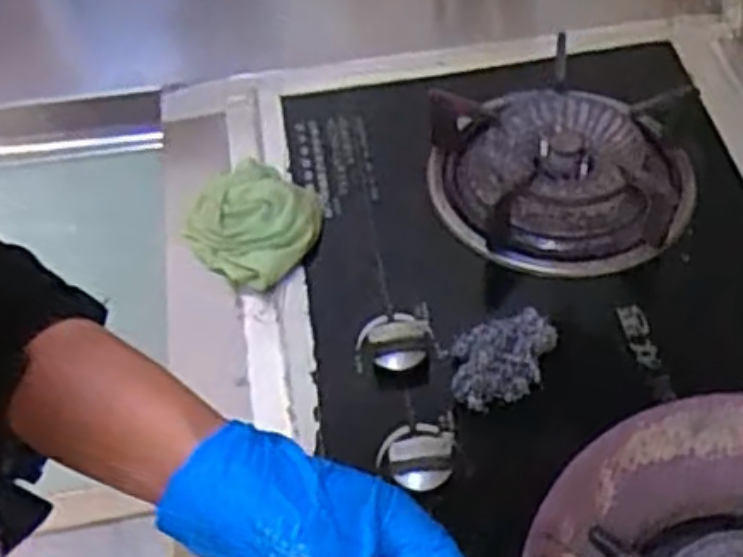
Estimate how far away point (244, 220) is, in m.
0.684
